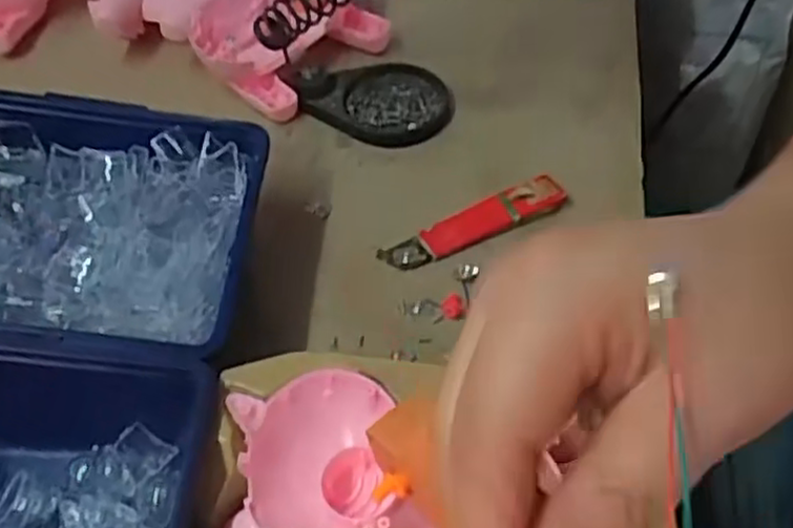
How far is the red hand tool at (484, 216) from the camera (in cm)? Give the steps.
Edge pixels: (384, 261), (562, 186)
Actual span across the view: about 10.3 cm
Span in pixels = sqrt((562 - 384)^2 + (261 - 186)^2) = 193 px
Focal length: about 770 px
Distance = focal length * actual span / span in pixels = 770 * 10.3 / 193 = 41.1 cm
